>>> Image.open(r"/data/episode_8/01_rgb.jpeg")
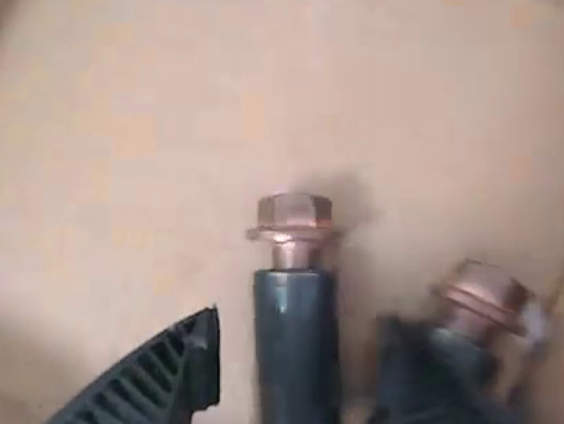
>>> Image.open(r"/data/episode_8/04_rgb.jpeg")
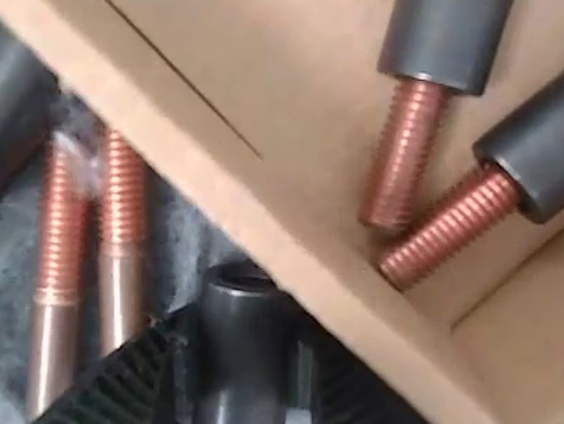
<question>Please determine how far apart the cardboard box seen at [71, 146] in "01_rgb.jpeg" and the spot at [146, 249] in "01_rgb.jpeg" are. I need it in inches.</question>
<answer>1.3 inches</answer>
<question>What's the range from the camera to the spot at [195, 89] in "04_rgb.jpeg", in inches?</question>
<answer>4.4 inches</answer>
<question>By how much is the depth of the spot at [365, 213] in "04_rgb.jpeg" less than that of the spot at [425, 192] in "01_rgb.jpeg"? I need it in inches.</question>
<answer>1.5 inches</answer>
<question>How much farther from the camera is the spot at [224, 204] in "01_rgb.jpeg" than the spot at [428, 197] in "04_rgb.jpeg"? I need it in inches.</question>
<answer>1.5 inches</answer>
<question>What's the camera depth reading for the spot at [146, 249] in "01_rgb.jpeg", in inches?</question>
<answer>6.1 inches</answer>
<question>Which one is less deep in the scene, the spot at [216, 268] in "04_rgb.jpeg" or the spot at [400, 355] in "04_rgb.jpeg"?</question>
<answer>the spot at [400, 355] in "04_rgb.jpeg"</answer>
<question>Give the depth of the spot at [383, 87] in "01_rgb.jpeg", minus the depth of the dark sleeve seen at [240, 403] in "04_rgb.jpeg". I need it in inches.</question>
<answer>1.7 inches</answer>
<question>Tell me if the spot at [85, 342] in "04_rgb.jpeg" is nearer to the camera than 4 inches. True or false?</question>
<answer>false</answer>
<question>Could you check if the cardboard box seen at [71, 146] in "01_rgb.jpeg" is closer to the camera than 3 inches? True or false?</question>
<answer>false</answer>
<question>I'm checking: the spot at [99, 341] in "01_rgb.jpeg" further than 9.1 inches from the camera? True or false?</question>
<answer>false</answer>
